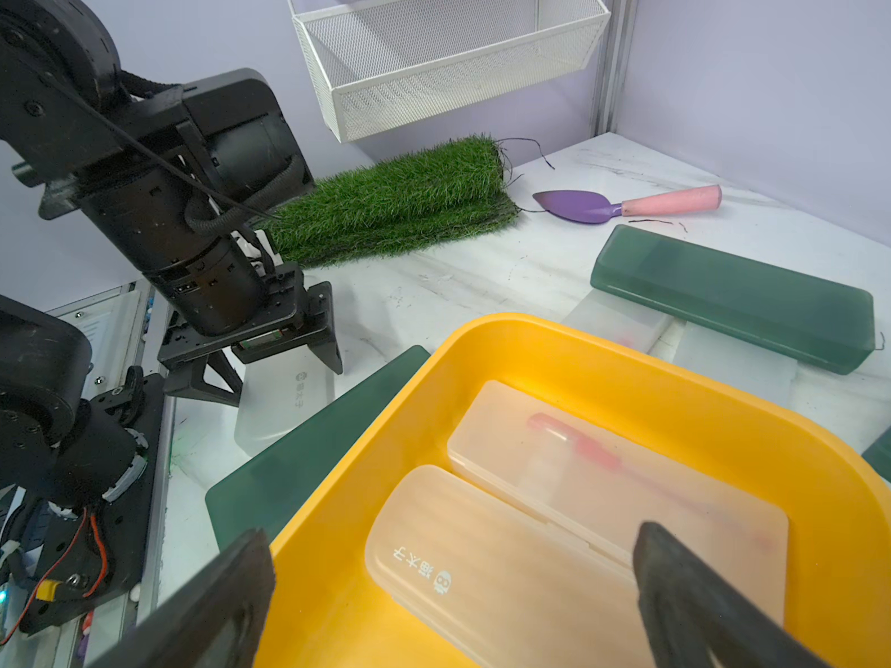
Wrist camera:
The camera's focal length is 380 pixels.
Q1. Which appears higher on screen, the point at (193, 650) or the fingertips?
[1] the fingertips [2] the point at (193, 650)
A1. 1

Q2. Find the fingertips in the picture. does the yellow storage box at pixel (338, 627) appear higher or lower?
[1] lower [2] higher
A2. 1

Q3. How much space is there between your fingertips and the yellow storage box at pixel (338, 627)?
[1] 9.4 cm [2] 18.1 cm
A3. 2

